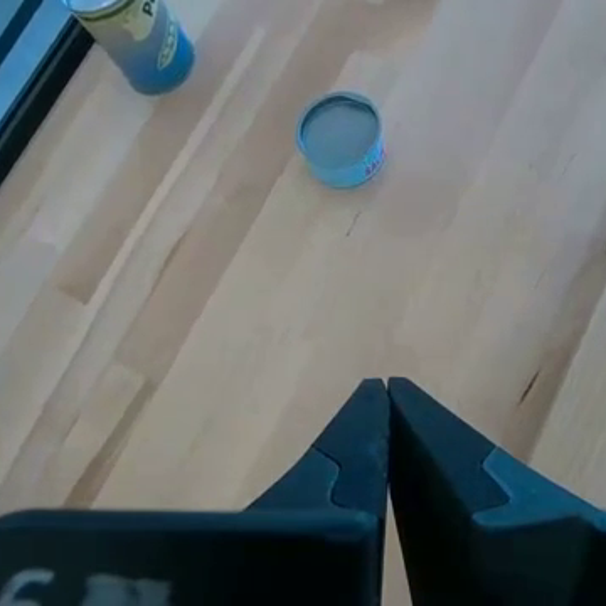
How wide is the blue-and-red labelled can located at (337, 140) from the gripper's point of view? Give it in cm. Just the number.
6.3

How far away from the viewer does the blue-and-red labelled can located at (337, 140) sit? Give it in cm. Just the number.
41.2

